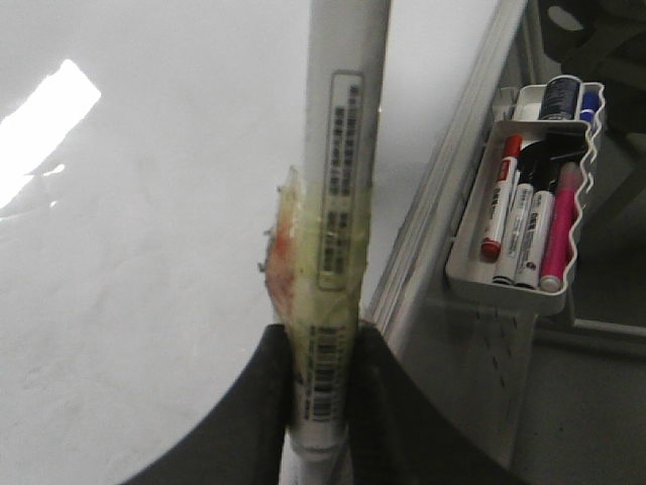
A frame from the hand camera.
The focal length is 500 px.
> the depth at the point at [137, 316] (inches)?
6.8
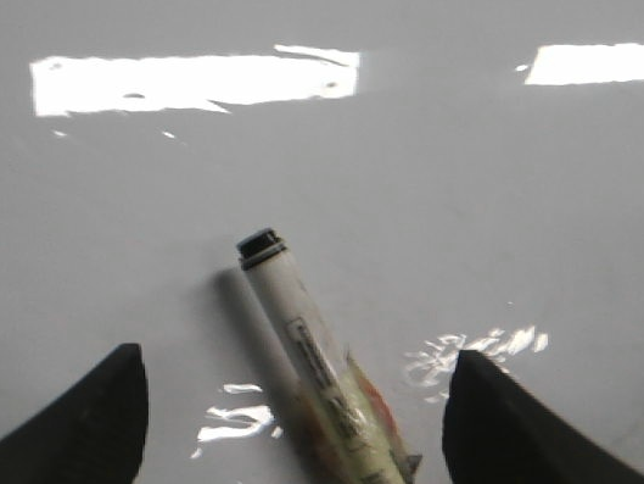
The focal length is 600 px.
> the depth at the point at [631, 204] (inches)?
12.0
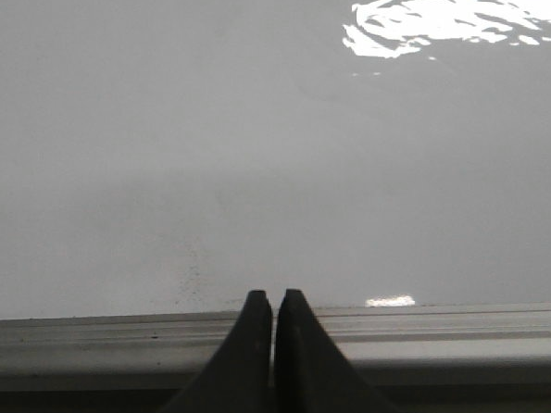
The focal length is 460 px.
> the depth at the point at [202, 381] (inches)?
2.9
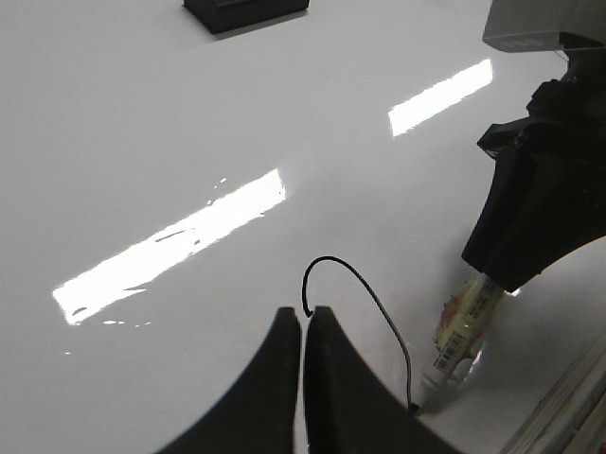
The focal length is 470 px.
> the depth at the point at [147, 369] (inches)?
9.9
